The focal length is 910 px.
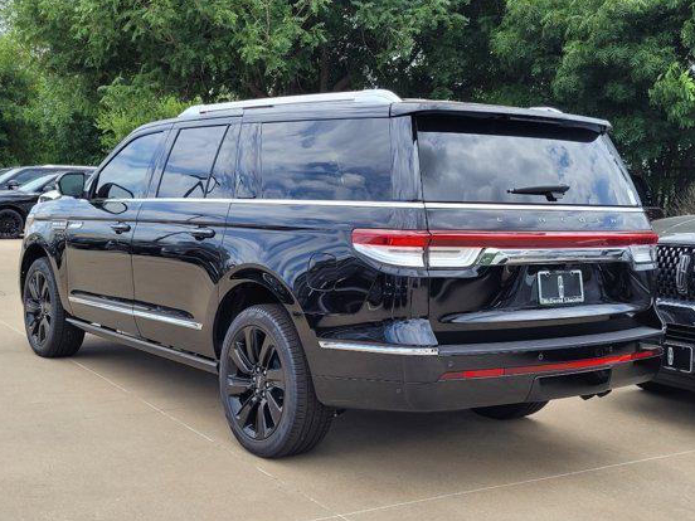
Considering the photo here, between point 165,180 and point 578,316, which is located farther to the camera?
point 165,180

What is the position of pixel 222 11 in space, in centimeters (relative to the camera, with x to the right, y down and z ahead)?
(-230, -456, 1667)

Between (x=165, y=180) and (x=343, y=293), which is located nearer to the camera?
(x=343, y=293)

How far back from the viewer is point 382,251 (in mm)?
4148

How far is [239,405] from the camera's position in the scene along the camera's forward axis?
5.00m

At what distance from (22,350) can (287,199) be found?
12.9 ft

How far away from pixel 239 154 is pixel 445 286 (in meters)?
1.74

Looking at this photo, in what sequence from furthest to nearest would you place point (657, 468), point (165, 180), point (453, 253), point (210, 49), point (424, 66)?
point (424, 66) > point (210, 49) > point (165, 180) > point (657, 468) > point (453, 253)

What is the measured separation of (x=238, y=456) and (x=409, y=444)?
1008 mm

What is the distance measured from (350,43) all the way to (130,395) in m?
16.4

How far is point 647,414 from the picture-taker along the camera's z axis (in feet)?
20.1

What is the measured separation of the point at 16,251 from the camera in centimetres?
1777

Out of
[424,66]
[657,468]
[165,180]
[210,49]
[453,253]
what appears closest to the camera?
[453,253]

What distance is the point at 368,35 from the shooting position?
20.5 m

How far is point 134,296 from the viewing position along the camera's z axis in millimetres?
6019

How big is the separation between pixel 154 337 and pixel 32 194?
16503 millimetres

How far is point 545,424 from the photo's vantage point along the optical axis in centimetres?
576

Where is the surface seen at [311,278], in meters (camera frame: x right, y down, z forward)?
(-0.17, 0.09, 4.42)

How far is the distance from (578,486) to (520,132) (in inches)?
71.9

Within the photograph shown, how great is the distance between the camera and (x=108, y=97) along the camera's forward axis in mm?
18245

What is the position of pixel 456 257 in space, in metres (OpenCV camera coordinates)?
(0.49, -0.01, 4.12)

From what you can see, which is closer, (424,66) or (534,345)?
(534,345)

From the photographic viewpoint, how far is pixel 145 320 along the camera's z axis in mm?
5859
